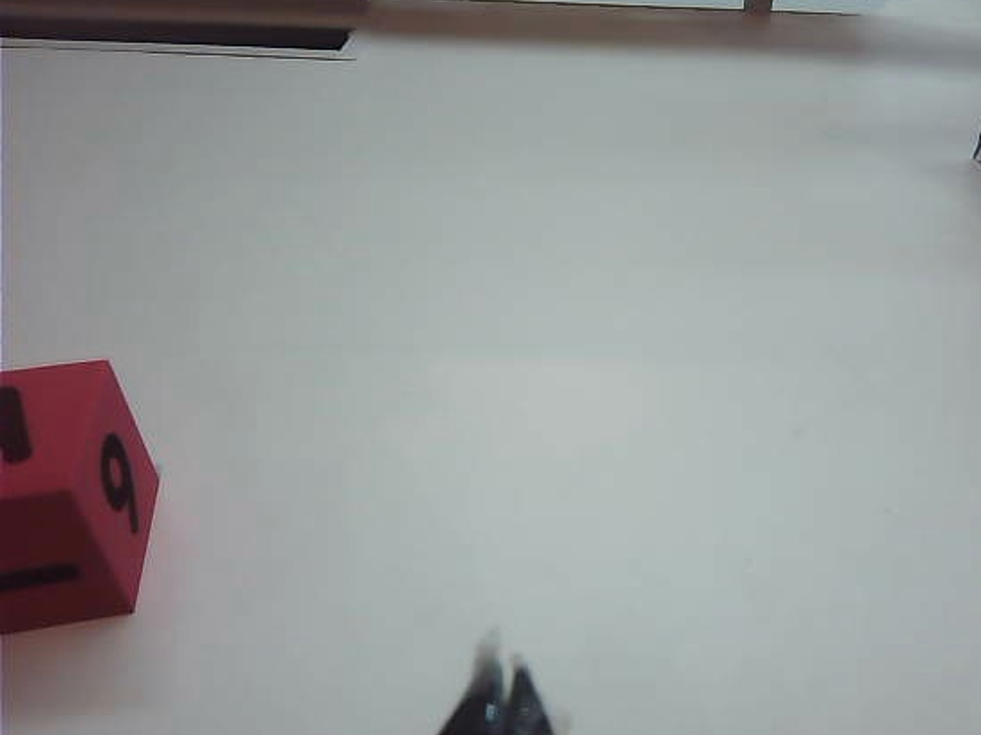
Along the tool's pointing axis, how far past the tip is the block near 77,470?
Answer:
Around 9.3 centimeters to go.
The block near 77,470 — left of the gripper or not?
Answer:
yes
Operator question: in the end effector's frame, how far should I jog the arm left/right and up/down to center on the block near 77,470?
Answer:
You'd move 11.7 centimeters to the left and 4.4 centimeters down.
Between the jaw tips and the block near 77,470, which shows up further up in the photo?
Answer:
In the photo, the block near 77,470 appears further up.
